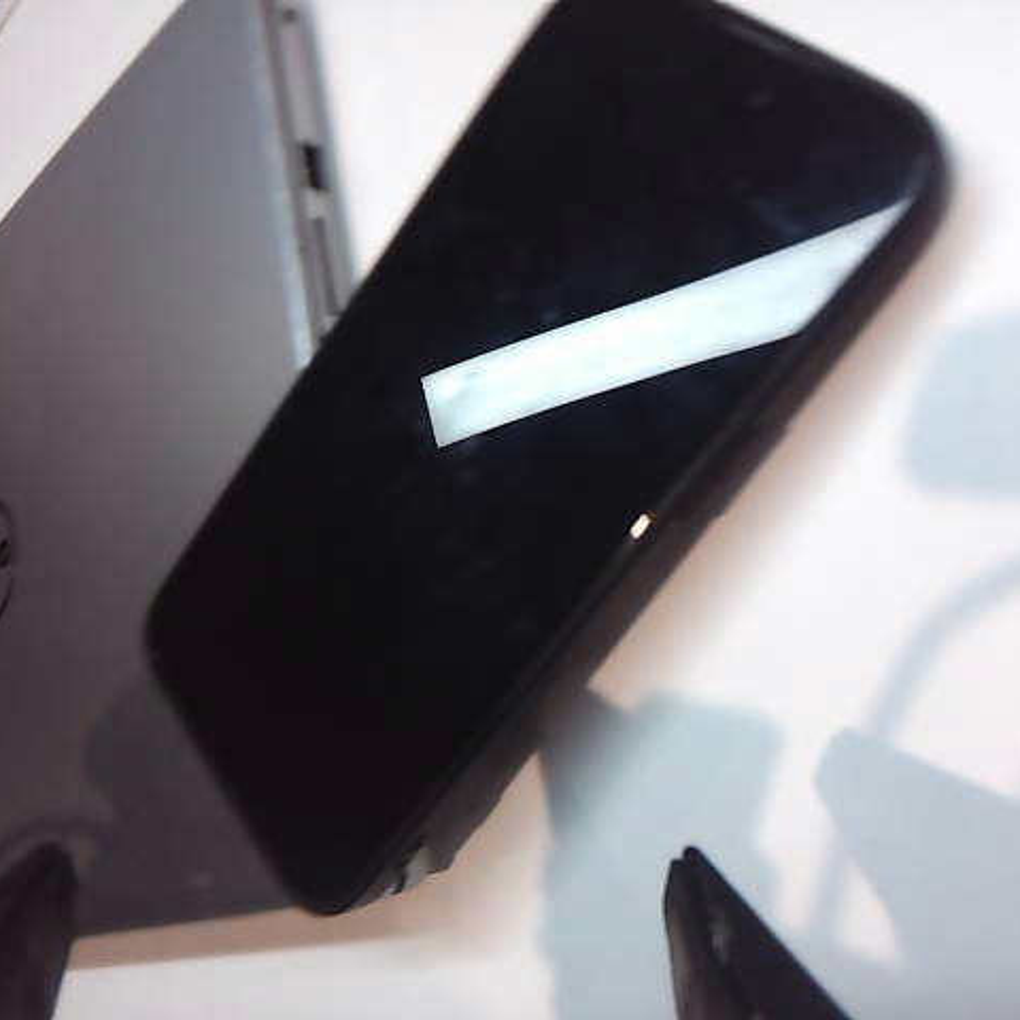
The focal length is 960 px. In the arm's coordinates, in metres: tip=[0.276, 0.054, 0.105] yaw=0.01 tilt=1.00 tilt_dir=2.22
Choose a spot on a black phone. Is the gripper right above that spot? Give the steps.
Black phone: at (676, 202)
Where the gripper would land: (744, 821)
Offset right in the picture ≈ 0.000 m
Offset up in the picture ≈ 0.098 m
Picture right, in the arm's axes = (cos(yaw), sin(yaw)) = (cos(0.01), sin(0.01)) = (1.000, 0.010)
Picture up, in the arm's axes = (-sin(yaw), cos(yaw)) = (-0.010, 1.000)
Move = offset right × picture right + offset up × picture up = 0.000 × (1.000, 0.010) + 0.098 × (-0.010, 1.000) = (-0.001, 0.098) m
New position = tip + move = (0.276, 0.054) + (-0.001, 0.098) = (0.275, 0.152) m
Distance to move = √((-0.001)² + 0.098²) = 0.098 m
Lined up (within 0.02 m)? 0.098 ≥ 0.02, so no
